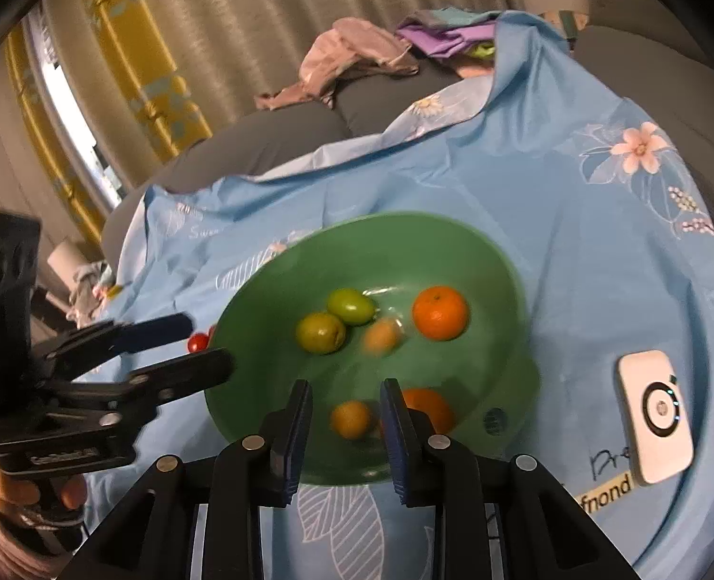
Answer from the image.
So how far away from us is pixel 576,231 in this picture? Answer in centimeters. 25.5
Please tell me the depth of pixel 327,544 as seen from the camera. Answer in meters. 0.130
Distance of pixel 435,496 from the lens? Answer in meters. 0.062
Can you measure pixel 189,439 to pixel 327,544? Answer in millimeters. 176
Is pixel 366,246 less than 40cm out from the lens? Yes
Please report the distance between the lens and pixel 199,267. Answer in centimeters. 46.8
